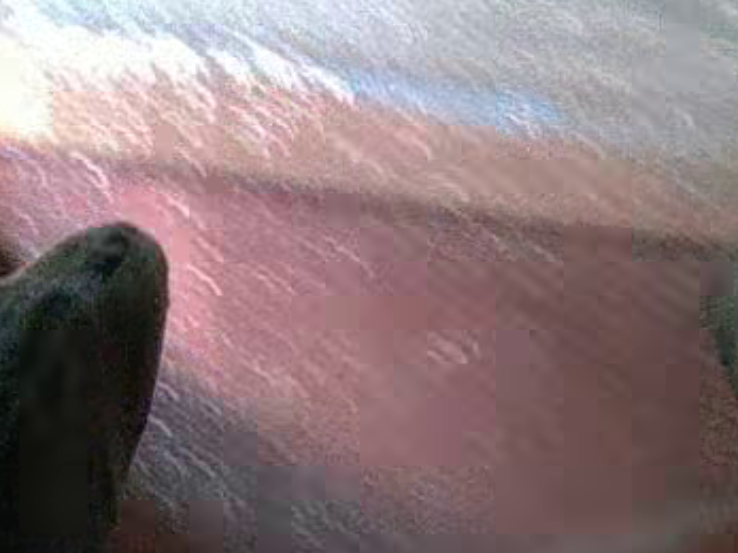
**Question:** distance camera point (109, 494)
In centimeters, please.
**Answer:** 8.4

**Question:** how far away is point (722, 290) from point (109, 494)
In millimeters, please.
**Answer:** 72

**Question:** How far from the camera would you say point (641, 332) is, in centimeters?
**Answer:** 46.5

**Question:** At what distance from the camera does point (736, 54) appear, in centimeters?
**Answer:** 42.3

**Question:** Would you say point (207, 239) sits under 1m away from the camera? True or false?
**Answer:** true

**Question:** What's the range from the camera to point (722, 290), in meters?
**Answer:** 0.101

